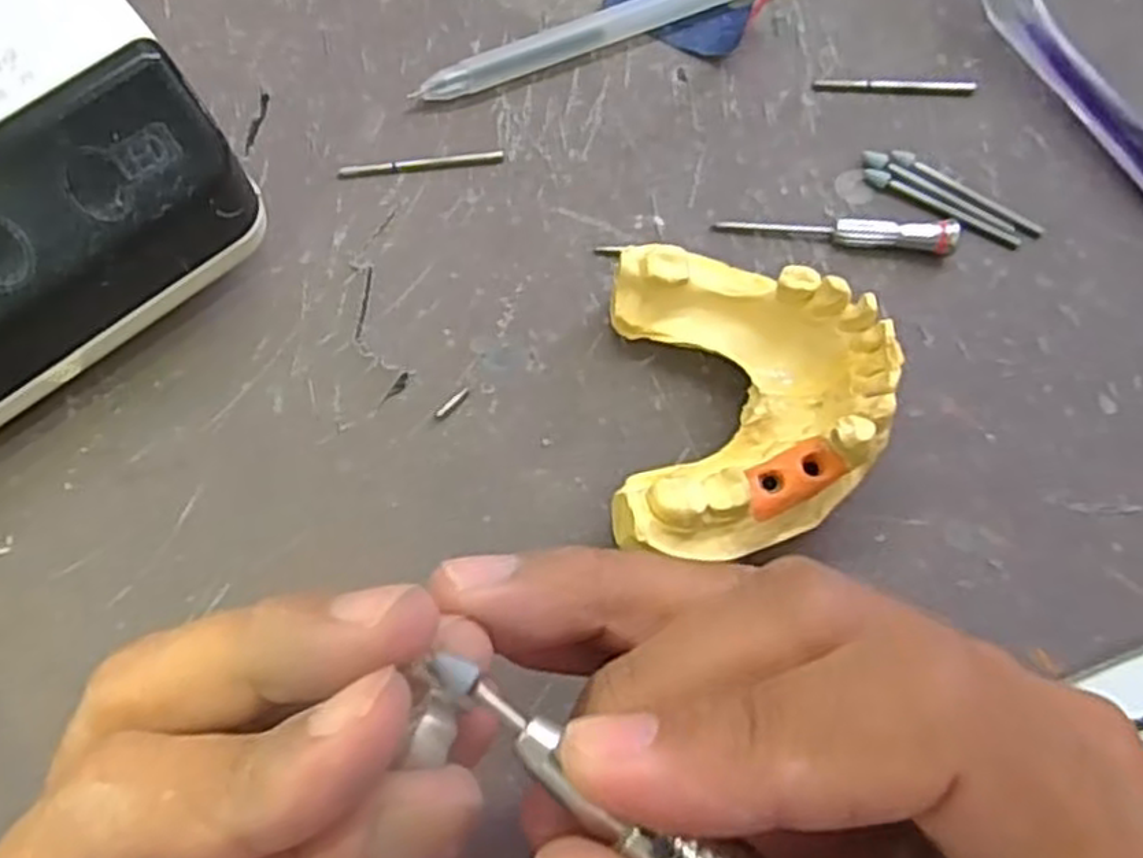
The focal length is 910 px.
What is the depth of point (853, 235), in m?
0.227
